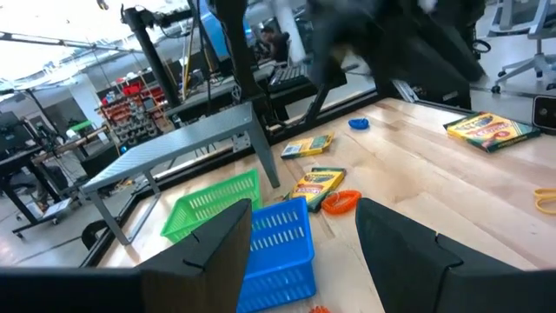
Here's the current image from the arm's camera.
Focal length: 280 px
<question>Looking at this photo, what's the depth of the spot at pixel column 183, row 243 in inches? A rough figure will do. Number only.</question>
<answer>3</answer>
<question>Measure the spot at pixel column 501, row 78 to the spot at pixel column 497, row 137, straight line. Report lengths in inches. A rough figure will do. Number only.</question>
<answer>123</answer>
<question>Depth comparison between the spot at pixel column 501, row 78 and the spot at pixel column 505, row 190: which is farther?</question>
<answer>spot at pixel column 501, row 78</answer>
<question>What's the z-distance of the spot at pixel column 86, row 172 from the camera in inches? A rough figure will do. Number only.</question>
<answer>144</answer>
<question>the depth at the spot at pixel column 502, row 105 in inches? A rough figure will do. Number only.</question>
<answer>93</answer>
